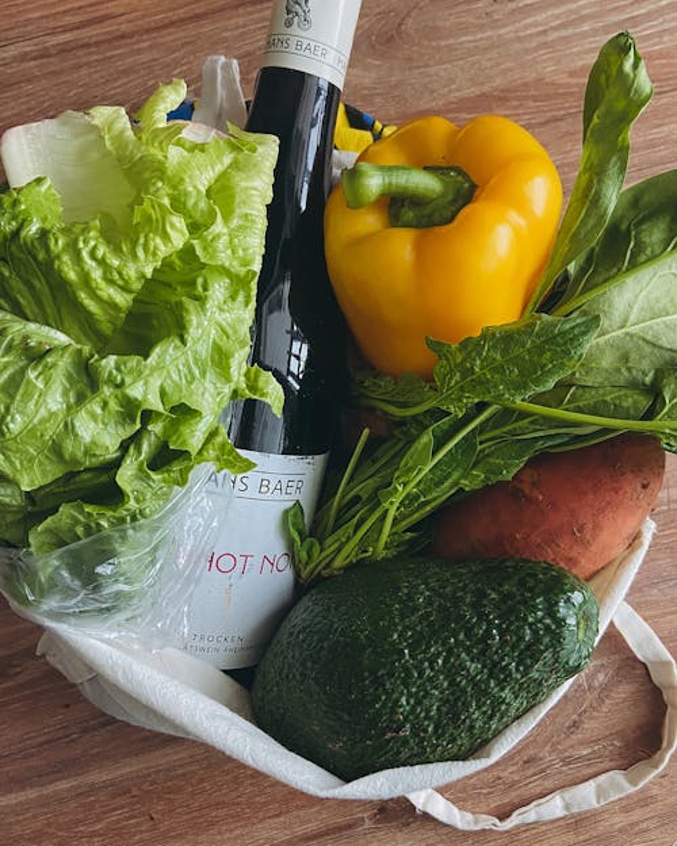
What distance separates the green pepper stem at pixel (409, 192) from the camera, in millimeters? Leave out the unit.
490

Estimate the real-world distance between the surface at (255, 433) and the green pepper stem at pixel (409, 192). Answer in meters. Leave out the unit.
0.109

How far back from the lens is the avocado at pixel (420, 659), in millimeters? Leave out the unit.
479

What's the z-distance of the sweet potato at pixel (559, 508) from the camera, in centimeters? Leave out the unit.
51.3

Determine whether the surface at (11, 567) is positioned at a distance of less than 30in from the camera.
Yes

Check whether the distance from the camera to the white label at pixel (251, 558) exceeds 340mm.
Yes

